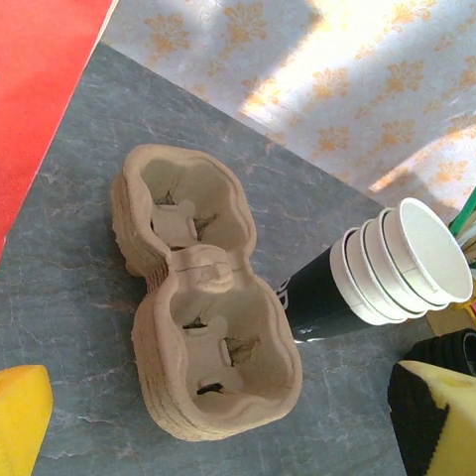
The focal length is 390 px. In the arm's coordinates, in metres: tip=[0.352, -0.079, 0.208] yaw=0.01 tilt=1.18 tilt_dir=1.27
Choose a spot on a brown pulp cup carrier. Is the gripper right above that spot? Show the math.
Brown pulp cup carrier: pixel (218, 361)
Where the gripper would land: (23, 459)
Offset right in the picture ≈ 0.110 m
Offset up in the picture ≈ 0.067 m
Picture right, in the arm's axes = (cos(yaw), sin(yaw)) = (cos(0.01), sin(0.01)) = (1.000, 0.010)
Picture up, in the arm's axes = (-sin(yaw), cos(yaw)) = (-0.010, 1.000)
Move = offset right · picture right + offset up · picture up = 0.110 · (1.000, 0.010) + 0.067 · (-0.010, 1.000) = (0.109, 0.068) m
New position = tip + move = (0.352, -0.079) + (0.109, 0.068) = (0.461, -0.011) m
Length of the move = √(0.109² + 0.068²) = 0.128 m
Lined up (within 0.02 m)? 0.128 ≥ 0.02, so no
